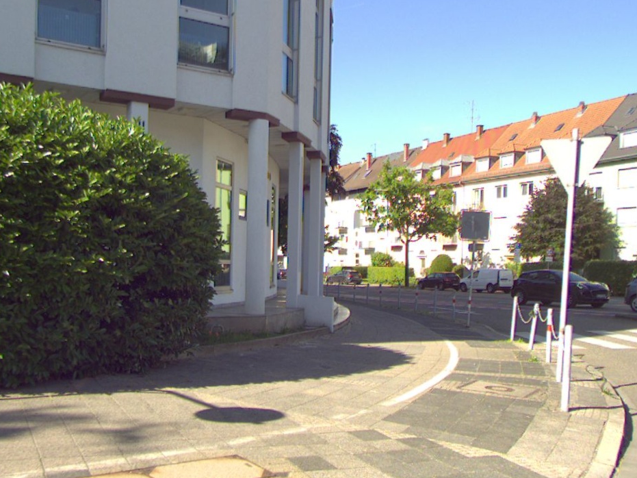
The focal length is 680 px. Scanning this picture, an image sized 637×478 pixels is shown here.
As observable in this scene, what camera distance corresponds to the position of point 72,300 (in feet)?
22.5

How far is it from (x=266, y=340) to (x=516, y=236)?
51319 millimetres

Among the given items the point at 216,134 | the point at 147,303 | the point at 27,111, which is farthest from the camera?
the point at 216,134

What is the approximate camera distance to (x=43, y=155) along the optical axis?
6.88 metres

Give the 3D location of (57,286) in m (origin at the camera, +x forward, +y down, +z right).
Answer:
(6.73, 0.47, -2.71)

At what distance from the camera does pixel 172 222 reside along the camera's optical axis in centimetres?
812

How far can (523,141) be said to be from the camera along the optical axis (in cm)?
6942

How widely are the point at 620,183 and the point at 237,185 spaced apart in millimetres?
50104

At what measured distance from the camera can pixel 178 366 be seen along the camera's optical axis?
854cm

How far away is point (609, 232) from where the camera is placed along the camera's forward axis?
192 feet

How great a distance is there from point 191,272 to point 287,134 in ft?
22.1

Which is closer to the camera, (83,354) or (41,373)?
(41,373)

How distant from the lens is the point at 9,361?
6461 millimetres

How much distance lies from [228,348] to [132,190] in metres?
3.68

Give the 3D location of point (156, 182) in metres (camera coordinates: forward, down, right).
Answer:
(7.85, -0.64, -1.92)

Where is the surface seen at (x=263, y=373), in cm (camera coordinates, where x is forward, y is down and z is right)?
(846, 163, -70)

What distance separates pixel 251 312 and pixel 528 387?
5428 mm

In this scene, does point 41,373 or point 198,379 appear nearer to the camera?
point 41,373

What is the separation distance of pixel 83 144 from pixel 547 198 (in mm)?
54865

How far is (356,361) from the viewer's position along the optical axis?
33.4 feet

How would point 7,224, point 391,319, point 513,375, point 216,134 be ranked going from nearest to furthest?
point 7,224, point 513,375, point 216,134, point 391,319

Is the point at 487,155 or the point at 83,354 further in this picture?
the point at 487,155

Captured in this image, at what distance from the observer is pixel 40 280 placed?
662cm
